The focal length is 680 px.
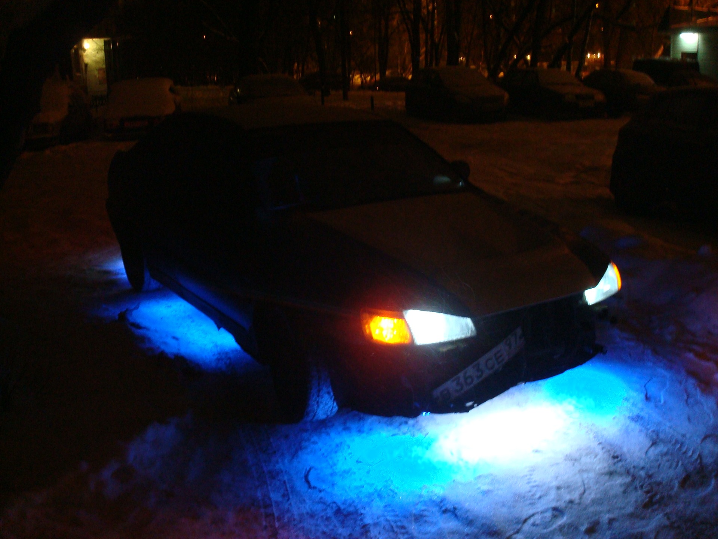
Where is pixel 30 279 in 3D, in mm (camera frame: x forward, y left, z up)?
(6730, 3249, -98)

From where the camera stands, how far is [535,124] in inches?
795

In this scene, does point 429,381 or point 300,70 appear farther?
point 300,70

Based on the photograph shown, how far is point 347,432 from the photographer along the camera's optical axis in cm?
380

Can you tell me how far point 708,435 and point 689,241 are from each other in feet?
14.7

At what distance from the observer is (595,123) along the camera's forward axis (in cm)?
1981

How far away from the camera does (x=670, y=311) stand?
5.39m

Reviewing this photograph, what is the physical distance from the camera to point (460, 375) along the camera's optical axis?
3258 mm

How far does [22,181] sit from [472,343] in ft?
39.8

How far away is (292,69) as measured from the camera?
55531 mm

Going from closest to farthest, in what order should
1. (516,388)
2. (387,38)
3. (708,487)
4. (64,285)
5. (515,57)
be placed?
(708,487) < (516,388) < (64,285) < (515,57) < (387,38)

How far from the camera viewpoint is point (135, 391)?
13.9 ft

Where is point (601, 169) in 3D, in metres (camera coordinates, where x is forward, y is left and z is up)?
(12.28, -4.37, 1.80)

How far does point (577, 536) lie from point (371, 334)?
124cm

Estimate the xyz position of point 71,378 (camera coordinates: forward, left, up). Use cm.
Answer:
(438, 185, -70)

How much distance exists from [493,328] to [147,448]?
190 cm

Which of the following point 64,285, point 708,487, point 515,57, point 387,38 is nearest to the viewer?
point 708,487

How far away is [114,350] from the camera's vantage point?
16.1ft

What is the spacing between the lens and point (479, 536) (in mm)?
2885

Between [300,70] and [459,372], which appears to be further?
[300,70]

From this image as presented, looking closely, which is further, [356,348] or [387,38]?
[387,38]

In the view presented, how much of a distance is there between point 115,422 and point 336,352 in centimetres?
139

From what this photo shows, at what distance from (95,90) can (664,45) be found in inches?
1417
